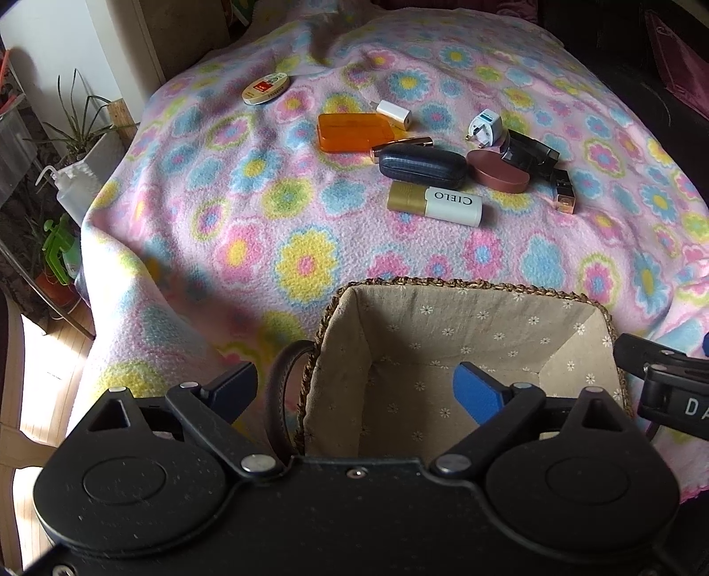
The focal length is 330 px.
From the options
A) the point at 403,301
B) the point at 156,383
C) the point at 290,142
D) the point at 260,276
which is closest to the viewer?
the point at 156,383

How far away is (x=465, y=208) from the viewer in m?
0.26

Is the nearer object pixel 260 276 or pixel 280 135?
pixel 260 276

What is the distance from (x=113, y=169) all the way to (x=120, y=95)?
0.15m

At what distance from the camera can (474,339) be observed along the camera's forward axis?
0.879 feet

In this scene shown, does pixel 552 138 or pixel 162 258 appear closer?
pixel 162 258

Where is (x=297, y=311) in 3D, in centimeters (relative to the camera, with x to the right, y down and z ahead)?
(-5.1, 2.0, 28.0)

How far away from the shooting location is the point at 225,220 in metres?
0.30

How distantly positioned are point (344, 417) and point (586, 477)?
0.20 meters

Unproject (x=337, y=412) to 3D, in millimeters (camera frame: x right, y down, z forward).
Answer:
(-14, 90, 227)

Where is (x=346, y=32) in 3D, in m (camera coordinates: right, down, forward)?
(-0.026, -0.591, 0.599)

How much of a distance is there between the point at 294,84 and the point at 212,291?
1.038 feet

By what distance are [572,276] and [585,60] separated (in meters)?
1.01

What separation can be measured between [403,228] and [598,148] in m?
0.35

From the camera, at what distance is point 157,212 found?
0.31 m

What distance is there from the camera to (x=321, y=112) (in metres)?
0.38

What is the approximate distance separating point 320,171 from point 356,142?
0.194 ft

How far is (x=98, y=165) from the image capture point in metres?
0.45

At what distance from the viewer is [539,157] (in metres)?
0.30

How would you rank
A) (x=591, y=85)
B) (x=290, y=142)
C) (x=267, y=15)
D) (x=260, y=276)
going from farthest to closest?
(x=267, y=15) → (x=591, y=85) → (x=290, y=142) → (x=260, y=276)

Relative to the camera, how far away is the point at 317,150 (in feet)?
1.13

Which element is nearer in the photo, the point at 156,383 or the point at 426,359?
the point at 156,383

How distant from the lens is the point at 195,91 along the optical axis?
1.318 ft
